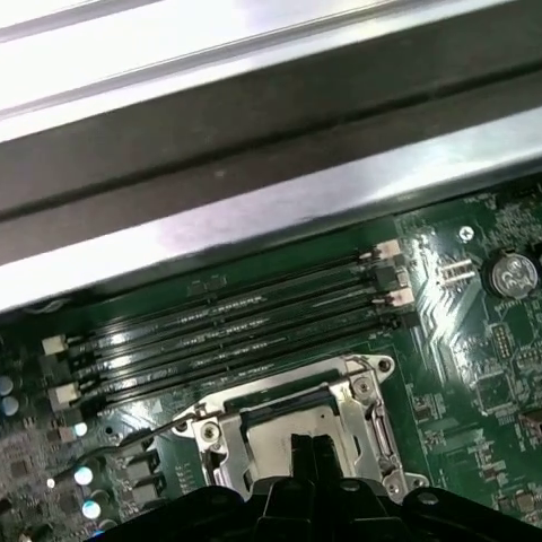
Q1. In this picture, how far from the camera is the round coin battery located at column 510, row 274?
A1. Around 19.7 centimeters.

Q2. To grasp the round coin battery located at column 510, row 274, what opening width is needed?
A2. Around 2.2 centimeters.

